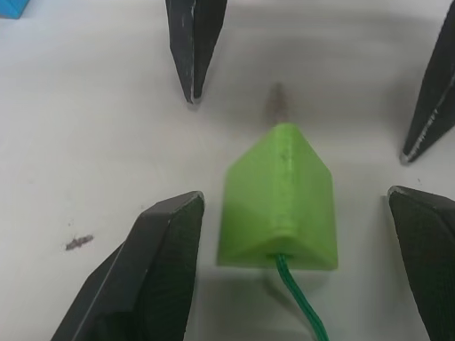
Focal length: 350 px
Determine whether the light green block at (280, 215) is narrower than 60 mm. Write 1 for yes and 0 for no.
1
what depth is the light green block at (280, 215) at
I'd say 0.076 m.
